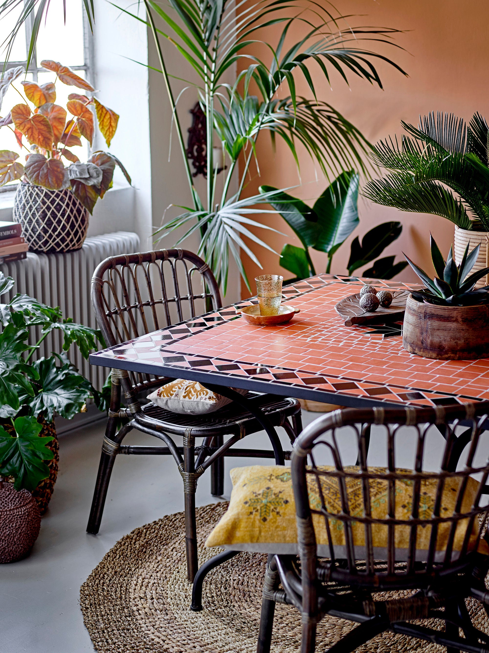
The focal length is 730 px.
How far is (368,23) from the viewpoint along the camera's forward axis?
152 inches

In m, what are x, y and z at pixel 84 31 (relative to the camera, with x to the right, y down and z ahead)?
(-0.82, -1.51, 3.74)

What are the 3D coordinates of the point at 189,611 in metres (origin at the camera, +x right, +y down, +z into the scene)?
(-0.16, 0.85, 2.16)

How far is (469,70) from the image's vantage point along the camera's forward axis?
361 centimetres

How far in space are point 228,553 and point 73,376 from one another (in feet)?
3.23

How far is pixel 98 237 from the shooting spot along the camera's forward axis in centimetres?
371

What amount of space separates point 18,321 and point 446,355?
139cm

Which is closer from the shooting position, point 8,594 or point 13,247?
point 8,594

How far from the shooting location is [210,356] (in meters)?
1.96

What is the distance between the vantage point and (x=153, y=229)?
391cm

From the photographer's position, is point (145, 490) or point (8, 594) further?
point (145, 490)

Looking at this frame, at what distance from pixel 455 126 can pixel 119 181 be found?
174cm

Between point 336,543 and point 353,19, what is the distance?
3.24 meters

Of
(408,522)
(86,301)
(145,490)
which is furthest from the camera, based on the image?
(86,301)

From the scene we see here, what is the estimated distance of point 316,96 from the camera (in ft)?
13.5

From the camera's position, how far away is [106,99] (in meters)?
3.81

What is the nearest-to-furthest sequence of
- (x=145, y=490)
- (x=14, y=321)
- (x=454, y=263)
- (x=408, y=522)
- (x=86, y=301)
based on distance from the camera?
(x=408, y=522) < (x=454, y=263) < (x=14, y=321) < (x=145, y=490) < (x=86, y=301)

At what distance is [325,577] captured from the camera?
1403 mm

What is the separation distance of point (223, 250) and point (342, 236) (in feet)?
2.82

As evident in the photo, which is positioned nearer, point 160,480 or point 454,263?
point 454,263

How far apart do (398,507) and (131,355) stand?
85 cm

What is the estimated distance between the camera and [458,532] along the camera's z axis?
146cm

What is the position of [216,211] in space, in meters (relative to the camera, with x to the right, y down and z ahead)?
(-0.13, -0.55, 3.51)
